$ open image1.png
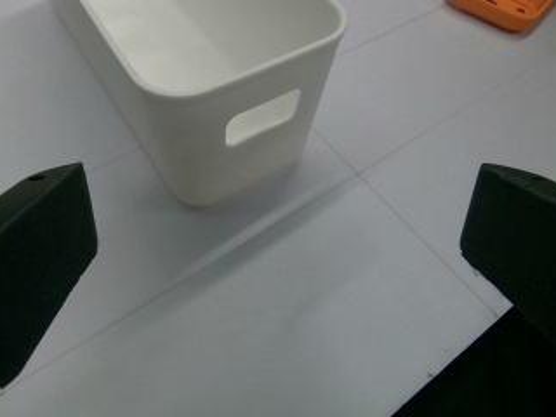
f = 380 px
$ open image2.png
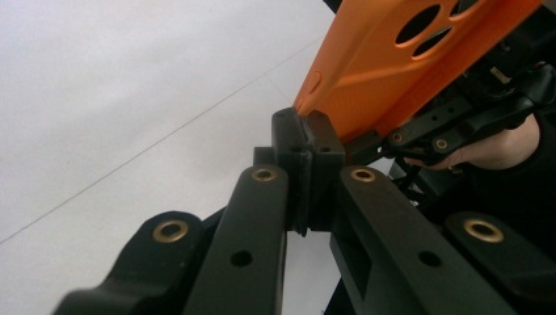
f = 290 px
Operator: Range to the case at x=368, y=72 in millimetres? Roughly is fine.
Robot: About 115 mm
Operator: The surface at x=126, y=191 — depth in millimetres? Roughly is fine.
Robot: About 203 mm
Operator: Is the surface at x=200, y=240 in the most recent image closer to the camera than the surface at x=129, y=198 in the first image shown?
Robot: Yep
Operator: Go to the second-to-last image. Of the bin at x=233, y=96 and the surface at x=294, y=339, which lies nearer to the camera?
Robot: The bin at x=233, y=96
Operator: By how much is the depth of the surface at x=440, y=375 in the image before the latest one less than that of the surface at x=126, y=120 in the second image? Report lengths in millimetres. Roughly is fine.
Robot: 42 mm
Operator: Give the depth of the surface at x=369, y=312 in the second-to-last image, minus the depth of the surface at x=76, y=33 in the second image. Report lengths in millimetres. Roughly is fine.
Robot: -37 mm
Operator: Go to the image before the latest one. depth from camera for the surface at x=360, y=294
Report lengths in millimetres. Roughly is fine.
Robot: About 199 mm
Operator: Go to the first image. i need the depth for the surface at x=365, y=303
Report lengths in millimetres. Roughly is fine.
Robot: About 197 mm
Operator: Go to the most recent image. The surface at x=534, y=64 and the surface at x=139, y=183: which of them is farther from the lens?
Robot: The surface at x=139, y=183
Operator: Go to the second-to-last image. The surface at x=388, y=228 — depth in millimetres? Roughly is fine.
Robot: About 221 mm
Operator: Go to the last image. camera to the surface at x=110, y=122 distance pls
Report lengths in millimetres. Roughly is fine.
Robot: About 217 mm
